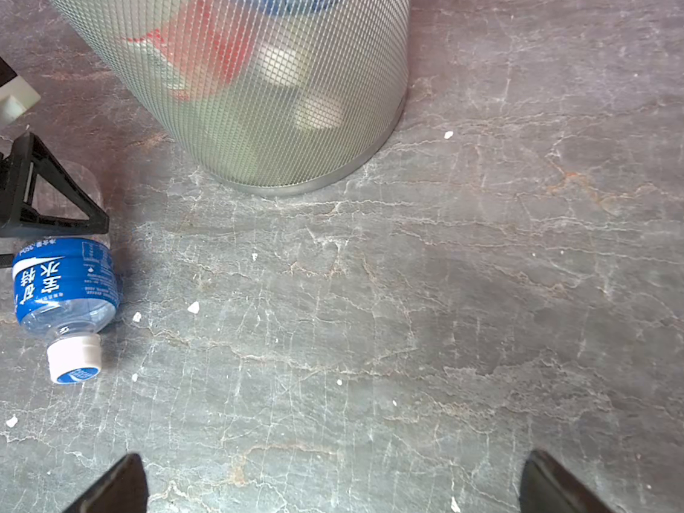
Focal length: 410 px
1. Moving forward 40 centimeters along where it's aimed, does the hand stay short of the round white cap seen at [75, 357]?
No.
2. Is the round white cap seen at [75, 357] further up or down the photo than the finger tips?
In the photo, the round white cap seen at [75, 357] appears further up.
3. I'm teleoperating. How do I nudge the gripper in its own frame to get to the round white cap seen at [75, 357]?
The hand-frame displacement from the fingertips to the round white cap seen at [75, 357] is 171 millimeters left, 104 millimeters down and 158 millimeters forward.
